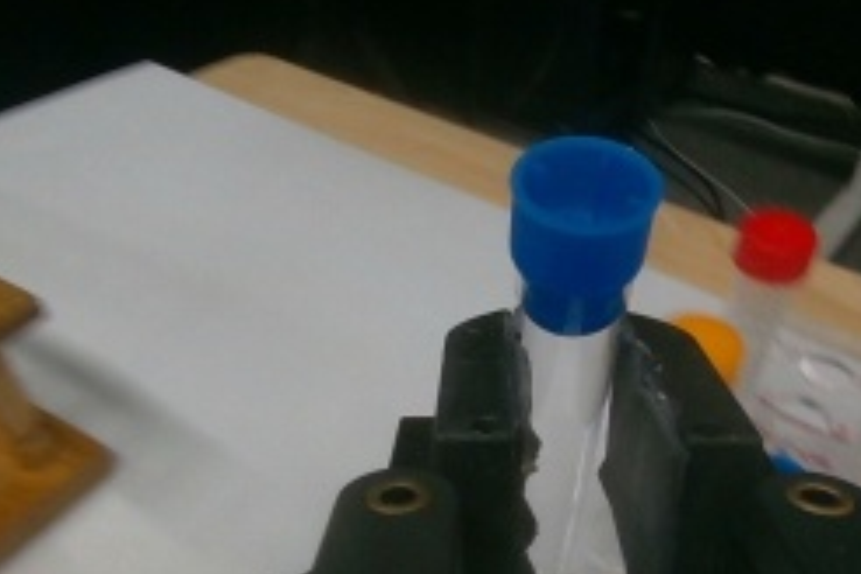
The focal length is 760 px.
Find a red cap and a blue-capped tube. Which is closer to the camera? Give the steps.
Red cap: pixel (775, 232), depth ≈ 20.2 cm
Blue-capped tube: pixel (586, 183), depth ≈ 7.2 cm
Comparison: 7.2 < 20.2
Closer to the camera: blue-capped tube
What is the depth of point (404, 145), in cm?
53.4
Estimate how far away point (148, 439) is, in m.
0.305
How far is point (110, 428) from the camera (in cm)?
30.8
